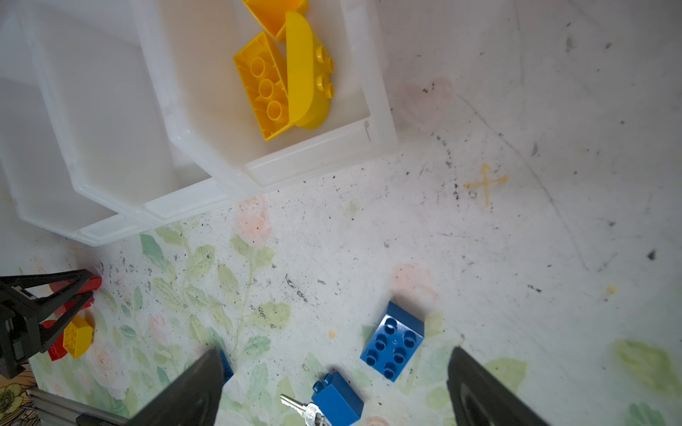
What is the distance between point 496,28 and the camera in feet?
0.48

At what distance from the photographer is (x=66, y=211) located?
0.26 m

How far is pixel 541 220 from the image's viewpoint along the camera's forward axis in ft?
0.51

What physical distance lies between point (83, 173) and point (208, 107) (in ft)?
0.41

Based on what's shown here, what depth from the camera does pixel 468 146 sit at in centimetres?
16.2

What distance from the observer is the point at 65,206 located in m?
0.26

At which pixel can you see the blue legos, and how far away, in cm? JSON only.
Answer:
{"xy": [393, 341], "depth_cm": 18.5}

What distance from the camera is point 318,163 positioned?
164mm

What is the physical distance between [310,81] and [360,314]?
0.18 m

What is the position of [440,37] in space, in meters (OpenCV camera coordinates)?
(0.070, -0.114, 0.157)

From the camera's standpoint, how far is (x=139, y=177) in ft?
0.73

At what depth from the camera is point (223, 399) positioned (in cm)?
29.8

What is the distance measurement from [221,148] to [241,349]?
0.21 m

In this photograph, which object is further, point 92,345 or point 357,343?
point 92,345

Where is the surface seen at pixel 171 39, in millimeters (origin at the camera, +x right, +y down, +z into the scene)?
(-96, -100, 140)

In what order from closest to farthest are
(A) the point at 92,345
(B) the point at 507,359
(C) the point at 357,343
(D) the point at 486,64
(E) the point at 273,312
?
(D) the point at 486,64 < (B) the point at 507,359 < (C) the point at 357,343 < (E) the point at 273,312 < (A) the point at 92,345

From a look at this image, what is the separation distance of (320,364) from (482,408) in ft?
0.63

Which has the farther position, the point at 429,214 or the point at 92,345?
the point at 92,345
